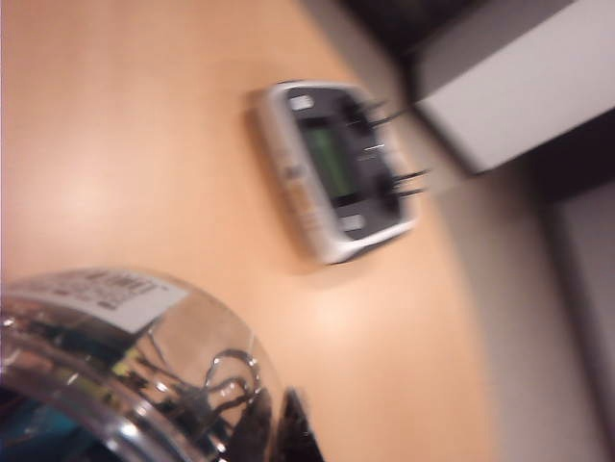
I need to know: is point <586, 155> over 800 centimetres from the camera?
Nope.

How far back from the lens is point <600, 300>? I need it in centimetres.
411.1 centimetres from the camera.

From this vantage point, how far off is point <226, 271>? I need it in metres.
The camera is 0.311 metres from point <226, 271>.

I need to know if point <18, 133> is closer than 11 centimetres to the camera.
Nope.

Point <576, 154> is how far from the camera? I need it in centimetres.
488.1 centimetres, roughly.

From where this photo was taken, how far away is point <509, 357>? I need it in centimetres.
Close to 282.0 centimetres.

